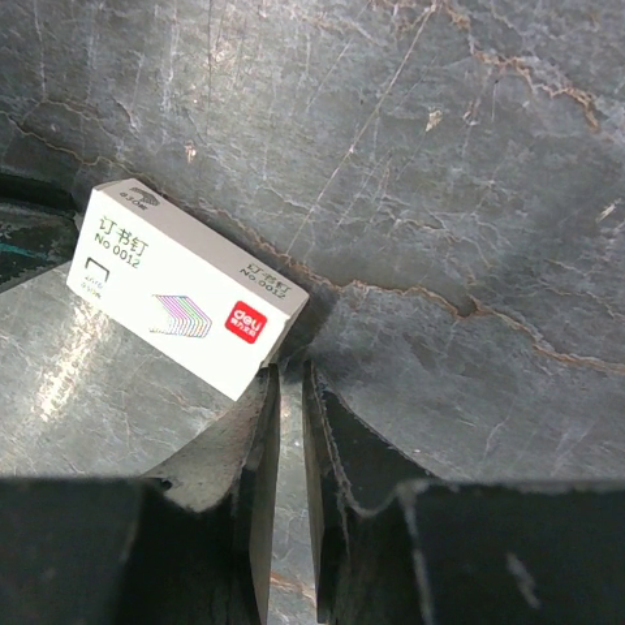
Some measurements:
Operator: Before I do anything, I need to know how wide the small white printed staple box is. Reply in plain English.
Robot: Looks like 3.2 cm.
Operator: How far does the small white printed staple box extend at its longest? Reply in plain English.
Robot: 5.5 cm, roughly.
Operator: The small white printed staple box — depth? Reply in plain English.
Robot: Approximately 13.4 cm.
